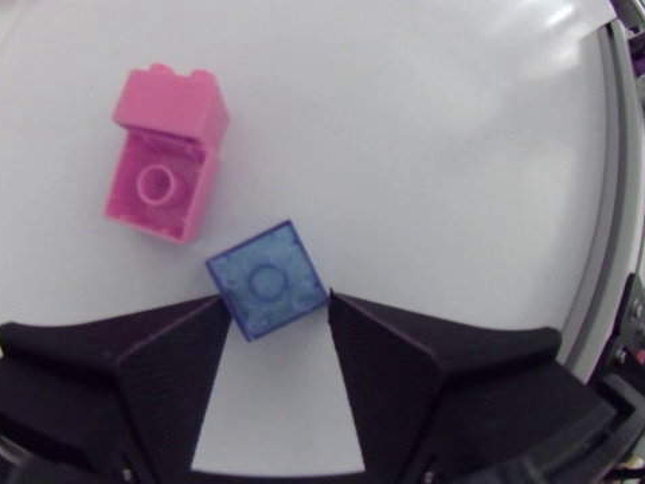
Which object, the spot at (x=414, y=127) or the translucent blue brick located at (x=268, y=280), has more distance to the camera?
The spot at (x=414, y=127).
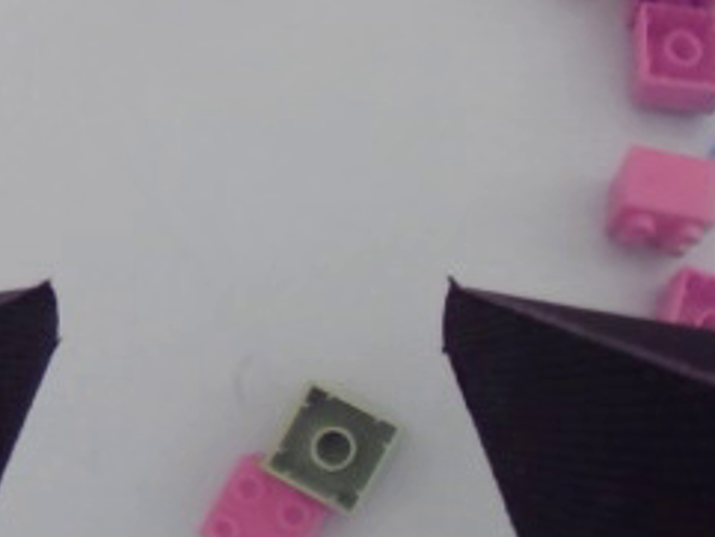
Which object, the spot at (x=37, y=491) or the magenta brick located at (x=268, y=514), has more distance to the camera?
The spot at (x=37, y=491).
